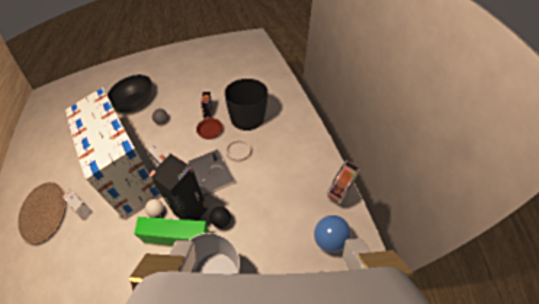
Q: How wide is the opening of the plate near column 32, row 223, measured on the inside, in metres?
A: 0.16m.
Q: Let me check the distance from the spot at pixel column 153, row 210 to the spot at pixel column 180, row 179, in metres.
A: 0.15m.
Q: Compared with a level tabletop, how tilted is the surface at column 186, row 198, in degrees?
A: 90 deg.
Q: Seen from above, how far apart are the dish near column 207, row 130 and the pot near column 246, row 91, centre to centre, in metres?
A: 0.10m.
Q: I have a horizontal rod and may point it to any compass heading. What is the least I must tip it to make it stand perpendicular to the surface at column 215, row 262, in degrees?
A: 89 deg.
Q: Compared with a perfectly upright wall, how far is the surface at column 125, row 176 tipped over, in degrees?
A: 0 deg.
